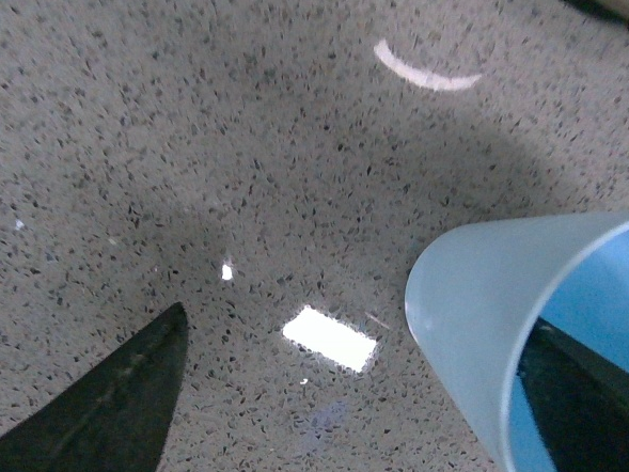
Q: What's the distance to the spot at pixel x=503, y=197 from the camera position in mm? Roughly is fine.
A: 167
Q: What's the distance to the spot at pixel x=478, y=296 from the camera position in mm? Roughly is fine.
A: 102
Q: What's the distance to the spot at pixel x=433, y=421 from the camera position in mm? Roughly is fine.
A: 171
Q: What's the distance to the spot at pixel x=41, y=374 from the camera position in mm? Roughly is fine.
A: 146
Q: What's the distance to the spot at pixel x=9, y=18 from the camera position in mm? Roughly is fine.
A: 134
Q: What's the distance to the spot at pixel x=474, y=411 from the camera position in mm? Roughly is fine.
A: 95
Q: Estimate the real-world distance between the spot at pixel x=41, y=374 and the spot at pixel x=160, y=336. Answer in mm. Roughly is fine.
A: 94
